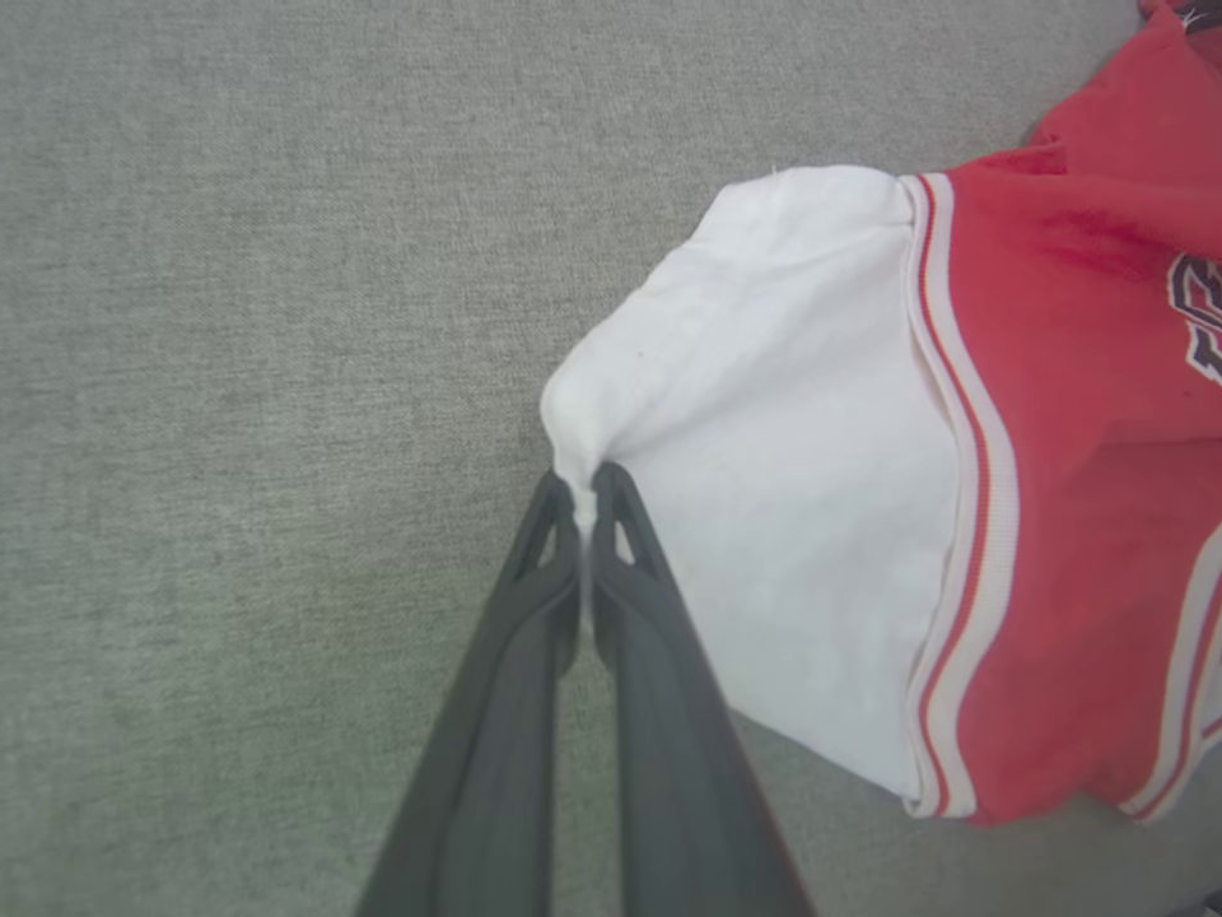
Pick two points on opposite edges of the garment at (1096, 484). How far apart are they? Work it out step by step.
Physical size ~ 18.2 cm
Endpoints: (952, 169), (1215, 742)
Size in pixels = sqrt((1215 - 952)**2 + (742 - 169)**2) = 630 px
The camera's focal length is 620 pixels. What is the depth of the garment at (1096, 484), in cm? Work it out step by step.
Distance from the camera = focal length * physical size / size in pixels = 620 * 18.2 / 630 = 17.9 cm
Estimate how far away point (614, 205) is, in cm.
16.5
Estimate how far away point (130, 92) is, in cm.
14.8
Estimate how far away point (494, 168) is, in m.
0.161
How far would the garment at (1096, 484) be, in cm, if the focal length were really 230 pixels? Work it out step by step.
Distance from the camera = focal length * physical size / size in pixels = 230 * 18.2 / 630 = 6.6 cm
